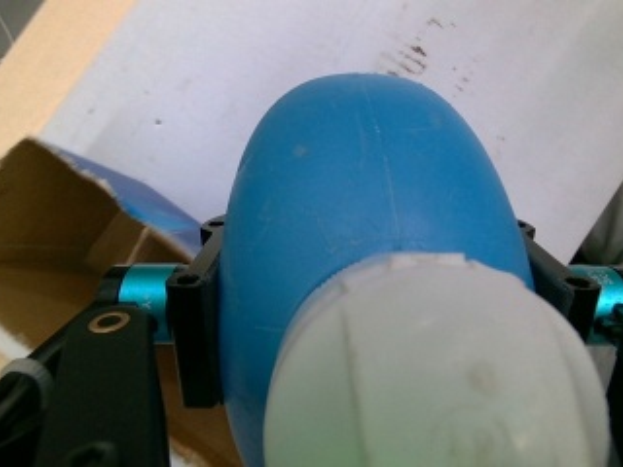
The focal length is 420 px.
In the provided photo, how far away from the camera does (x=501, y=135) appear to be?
410 mm

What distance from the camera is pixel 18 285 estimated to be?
0.300 metres

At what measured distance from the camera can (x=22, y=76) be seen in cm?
44.6

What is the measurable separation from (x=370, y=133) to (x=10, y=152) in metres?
0.252

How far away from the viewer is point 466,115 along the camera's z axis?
41.2cm

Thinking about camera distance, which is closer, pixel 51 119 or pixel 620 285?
pixel 620 285

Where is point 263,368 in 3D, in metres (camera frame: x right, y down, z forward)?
(-0.010, 0.028, 0.087)

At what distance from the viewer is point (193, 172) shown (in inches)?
16.54

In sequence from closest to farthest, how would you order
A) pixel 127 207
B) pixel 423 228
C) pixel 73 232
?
pixel 423 228 → pixel 127 207 → pixel 73 232

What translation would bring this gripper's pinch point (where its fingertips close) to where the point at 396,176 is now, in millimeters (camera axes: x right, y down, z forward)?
(5, -20, -23)

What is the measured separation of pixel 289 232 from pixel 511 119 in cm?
39.5

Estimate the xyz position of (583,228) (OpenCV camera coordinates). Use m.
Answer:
(0.266, -0.005, 0.403)

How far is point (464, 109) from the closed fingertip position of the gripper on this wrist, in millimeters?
354

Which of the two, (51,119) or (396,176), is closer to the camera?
(396,176)

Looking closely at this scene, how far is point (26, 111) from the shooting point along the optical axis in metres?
0.444

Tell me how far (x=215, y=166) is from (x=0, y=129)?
0.762 feet

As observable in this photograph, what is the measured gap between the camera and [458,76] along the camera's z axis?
16.28 inches

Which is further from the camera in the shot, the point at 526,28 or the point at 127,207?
the point at 526,28

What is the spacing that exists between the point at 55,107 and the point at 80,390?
467 millimetres

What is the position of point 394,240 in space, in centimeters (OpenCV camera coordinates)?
(1.7, 0.1, 8.4)

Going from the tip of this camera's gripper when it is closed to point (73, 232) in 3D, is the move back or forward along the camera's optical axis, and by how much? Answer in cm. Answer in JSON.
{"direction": "forward", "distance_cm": 26.0}

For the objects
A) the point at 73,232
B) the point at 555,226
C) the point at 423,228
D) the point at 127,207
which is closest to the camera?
the point at 423,228

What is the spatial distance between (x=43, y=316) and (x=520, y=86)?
45.4 cm

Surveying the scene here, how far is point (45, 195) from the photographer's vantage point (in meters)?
0.310

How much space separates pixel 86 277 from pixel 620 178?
0.517 metres

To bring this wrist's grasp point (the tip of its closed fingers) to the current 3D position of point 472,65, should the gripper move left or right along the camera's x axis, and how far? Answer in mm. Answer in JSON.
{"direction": "right", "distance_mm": 146}

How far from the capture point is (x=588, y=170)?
405 millimetres
